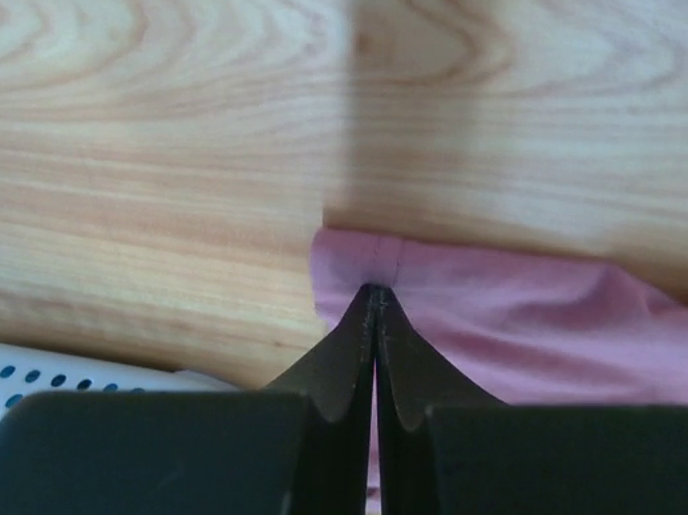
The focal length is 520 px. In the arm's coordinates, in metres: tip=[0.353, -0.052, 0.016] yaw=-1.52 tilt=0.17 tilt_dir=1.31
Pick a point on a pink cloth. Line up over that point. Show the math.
Pink cloth: pixel (543, 329)
Going straight down, the gripper lands at: (378, 283)
Error right in the image ≈ 0.047 m
Error up in the image ≈ 0.000 m
Image right, in the arm's axes = (cos(yaw), sin(yaw)) = (cos(-1.52), sin(-1.52)) = (0.051, -0.999)
Image up, in the arm's axes = (-sin(yaw), cos(yaw)) = (0.999, 0.051)
Move = error right * image right + error up * image up = 0.047 * (0.051, -0.999) + 0.000 * (0.999, 0.051) = (0.002, -0.047) m
New position = tip + move = (0.353, -0.052) + (0.002, -0.047) = (0.355, -0.099) m
Length of the move = sqrt(0.002^2 + (-0.047)^2) = 0.047 m
Lined up before the move (within 0.02 m)? 0.047 >= 0.02, so no
